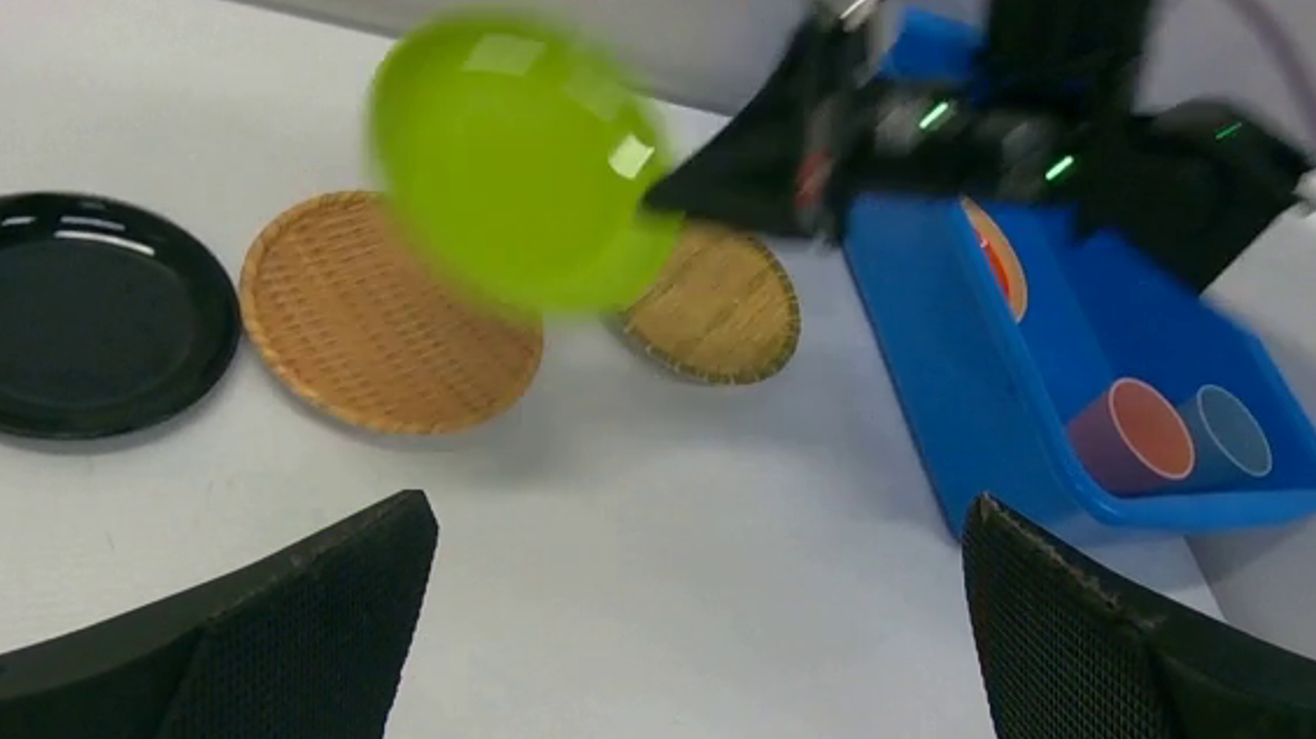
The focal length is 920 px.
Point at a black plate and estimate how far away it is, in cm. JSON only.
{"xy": [110, 308], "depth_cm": 47.7}
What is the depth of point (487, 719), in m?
0.476
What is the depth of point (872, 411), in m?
0.749
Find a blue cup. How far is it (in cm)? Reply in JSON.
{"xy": [1233, 453], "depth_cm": 75.1}
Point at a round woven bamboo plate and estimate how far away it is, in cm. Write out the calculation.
Position in the image: (348, 320)
Opposite edges: (262, 236), (489, 417)
Span in pixels = sqrt((489 - 262)^2 + (417 - 236)^2) = 290 px
Physical span ≈ 16.7 cm
Distance from the camera = focal length * physical span / span in pixels = 920 * 16.7 / 290 = 53.0 cm
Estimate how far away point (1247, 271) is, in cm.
37.2
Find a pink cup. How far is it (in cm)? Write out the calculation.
Position in the image: (1130, 437)
Opposite edges: (1095, 399), (1172, 486)
Span in pixels = sqrt((1172 - 1095)^2 + (486 - 399)^2) = 116 px
Physical span ≈ 8.3 cm
Distance from the camera = focal length * physical span / span in pixels = 920 * 8.3 / 116 = 65.8 cm
